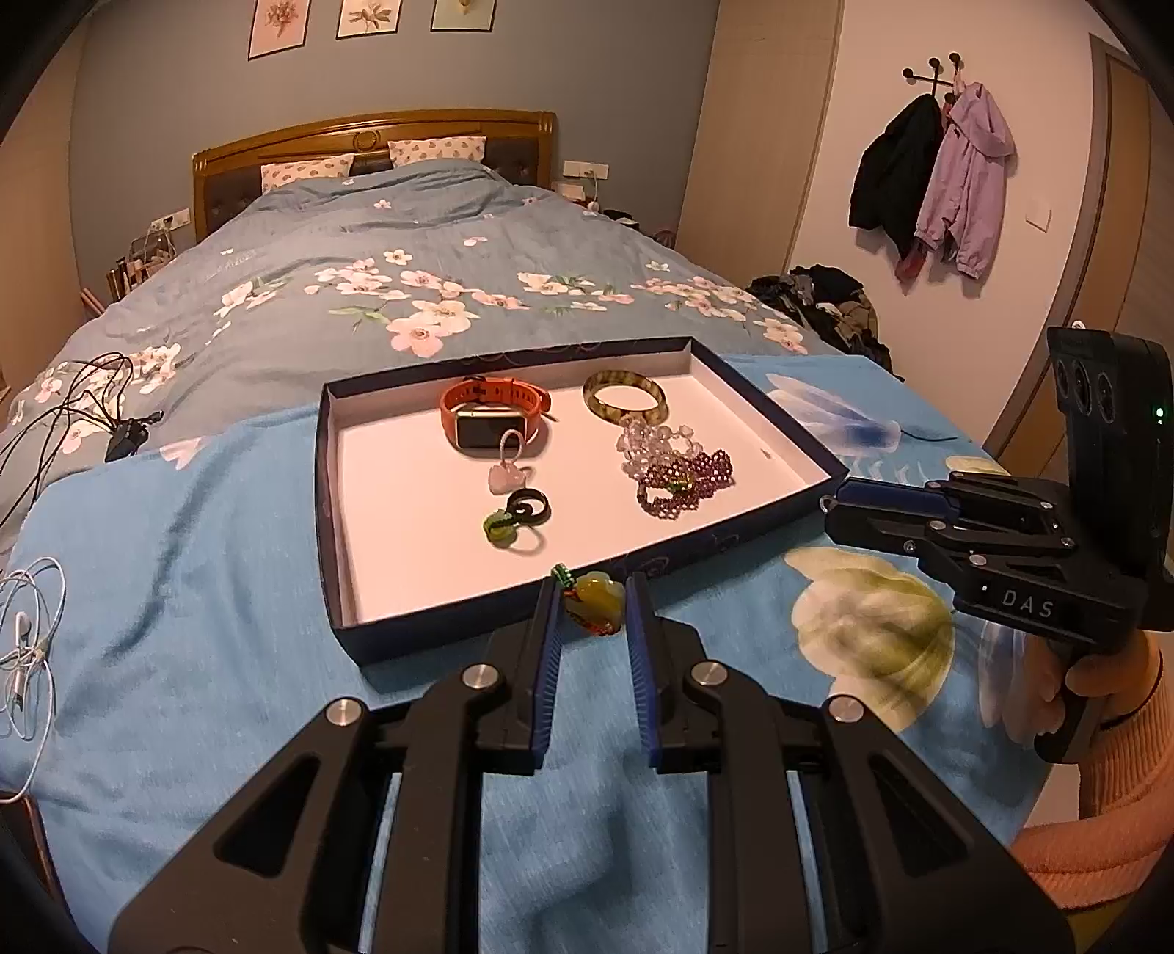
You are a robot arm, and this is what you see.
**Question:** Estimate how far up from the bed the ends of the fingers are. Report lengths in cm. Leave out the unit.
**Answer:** 6.7

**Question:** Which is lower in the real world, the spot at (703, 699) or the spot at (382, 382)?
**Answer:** spot at (382, 382)

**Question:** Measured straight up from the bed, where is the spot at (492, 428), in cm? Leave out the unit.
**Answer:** 1.6

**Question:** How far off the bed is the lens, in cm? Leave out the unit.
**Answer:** 17.8

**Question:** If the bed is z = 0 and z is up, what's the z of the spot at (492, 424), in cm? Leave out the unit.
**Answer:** 1.9

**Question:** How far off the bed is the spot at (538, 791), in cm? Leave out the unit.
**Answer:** 0.0

